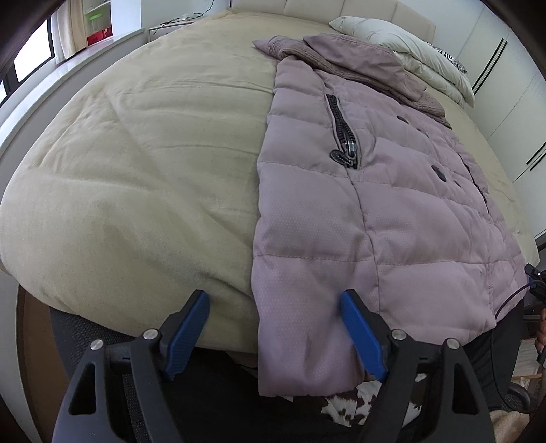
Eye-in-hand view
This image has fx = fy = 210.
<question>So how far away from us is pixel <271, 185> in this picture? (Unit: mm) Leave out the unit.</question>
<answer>137</answer>
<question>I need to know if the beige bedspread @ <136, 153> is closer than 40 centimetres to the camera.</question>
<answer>yes</answer>
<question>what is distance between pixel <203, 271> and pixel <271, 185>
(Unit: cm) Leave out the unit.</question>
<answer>7.1</answer>
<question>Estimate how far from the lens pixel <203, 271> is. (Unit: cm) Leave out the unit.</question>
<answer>11.8</answer>
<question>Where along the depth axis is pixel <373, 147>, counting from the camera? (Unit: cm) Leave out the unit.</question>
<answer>17.8</answer>
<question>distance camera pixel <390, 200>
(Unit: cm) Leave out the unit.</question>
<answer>15.0</answer>
